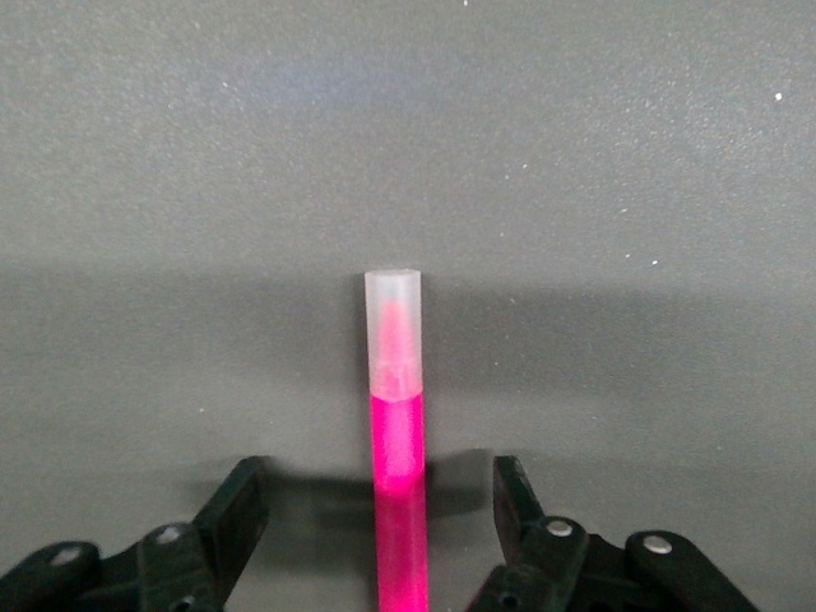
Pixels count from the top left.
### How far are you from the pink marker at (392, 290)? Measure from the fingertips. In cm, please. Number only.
7.2

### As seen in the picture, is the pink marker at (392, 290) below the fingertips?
no

